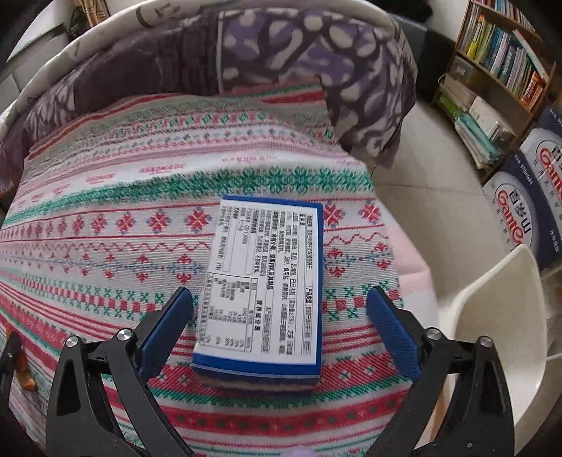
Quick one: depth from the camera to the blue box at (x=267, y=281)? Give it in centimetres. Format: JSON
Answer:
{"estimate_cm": 9.7}
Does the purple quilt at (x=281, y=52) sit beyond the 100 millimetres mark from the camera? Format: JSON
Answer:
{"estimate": true}
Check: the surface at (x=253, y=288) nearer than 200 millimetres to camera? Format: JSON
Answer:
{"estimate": true}
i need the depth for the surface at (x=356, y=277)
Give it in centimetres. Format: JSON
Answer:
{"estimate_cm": 11.9}
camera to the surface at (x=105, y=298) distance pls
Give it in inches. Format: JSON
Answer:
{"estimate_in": 4.1}
